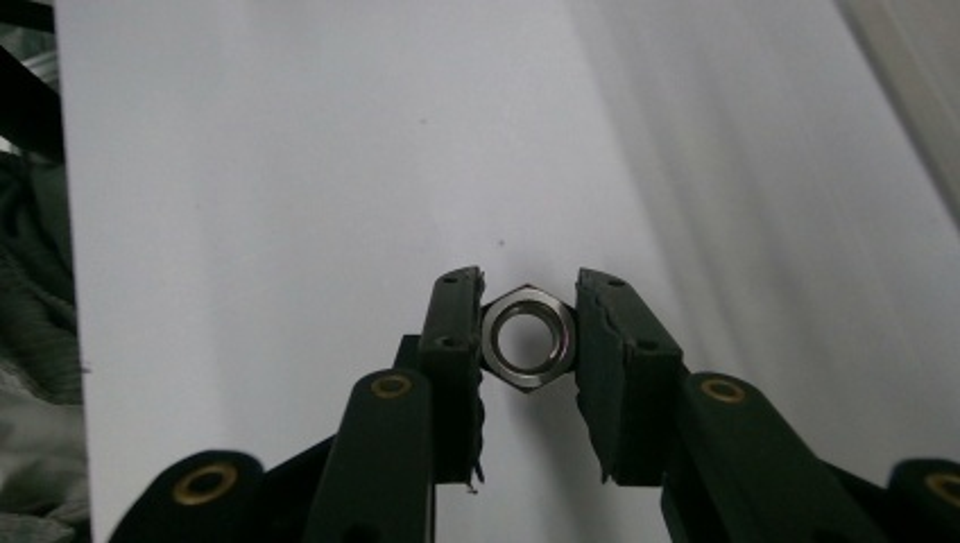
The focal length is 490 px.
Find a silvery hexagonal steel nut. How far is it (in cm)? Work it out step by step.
Pixel: (528, 299)
Endpoints: (528, 286), (528, 390)
Apparent size = 390 - 286 = 104 px
Actual size ≈ 2.0 cm
Distance = focal length · actual size / apparent size = 490 · 2.0 / 104 = 9.4 cm
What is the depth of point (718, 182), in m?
0.126
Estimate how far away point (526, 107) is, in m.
0.142
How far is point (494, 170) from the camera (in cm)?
13.9
